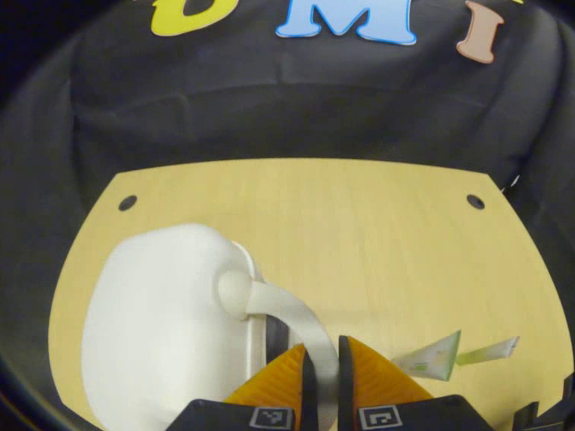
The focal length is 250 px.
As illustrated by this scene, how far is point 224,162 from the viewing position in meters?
0.702

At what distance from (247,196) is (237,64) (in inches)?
21.16

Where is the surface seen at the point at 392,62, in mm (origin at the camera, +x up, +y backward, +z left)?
(582, -584, -303)

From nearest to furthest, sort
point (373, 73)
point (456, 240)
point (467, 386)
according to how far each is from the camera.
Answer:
1. point (467, 386)
2. point (456, 240)
3. point (373, 73)

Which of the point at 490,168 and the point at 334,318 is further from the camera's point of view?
the point at 490,168

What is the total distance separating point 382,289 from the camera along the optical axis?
15.20 inches

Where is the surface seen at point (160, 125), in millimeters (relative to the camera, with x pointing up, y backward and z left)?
(421, -824, 526)

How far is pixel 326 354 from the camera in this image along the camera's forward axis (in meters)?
0.110

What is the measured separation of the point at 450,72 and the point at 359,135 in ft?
1.404

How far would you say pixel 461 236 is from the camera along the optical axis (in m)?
0.460

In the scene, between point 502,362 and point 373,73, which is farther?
point 373,73

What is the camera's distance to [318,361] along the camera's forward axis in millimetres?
107

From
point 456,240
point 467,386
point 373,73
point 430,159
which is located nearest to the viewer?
point 467,386

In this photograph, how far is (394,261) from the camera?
42.7 centimetres

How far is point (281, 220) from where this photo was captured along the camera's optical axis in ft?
1.709

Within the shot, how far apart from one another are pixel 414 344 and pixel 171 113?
3.534ft

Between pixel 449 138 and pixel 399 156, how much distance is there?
217 millimetres

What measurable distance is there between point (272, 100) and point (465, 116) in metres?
0.662

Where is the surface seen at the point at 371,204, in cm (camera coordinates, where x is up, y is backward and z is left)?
(3.2, -54.4, -19.7)

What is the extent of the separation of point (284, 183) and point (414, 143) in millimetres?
533

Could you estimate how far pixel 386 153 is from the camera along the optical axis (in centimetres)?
83.4

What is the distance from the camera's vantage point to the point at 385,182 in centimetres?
60.2

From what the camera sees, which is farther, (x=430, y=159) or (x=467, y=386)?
(x=430, y=159)
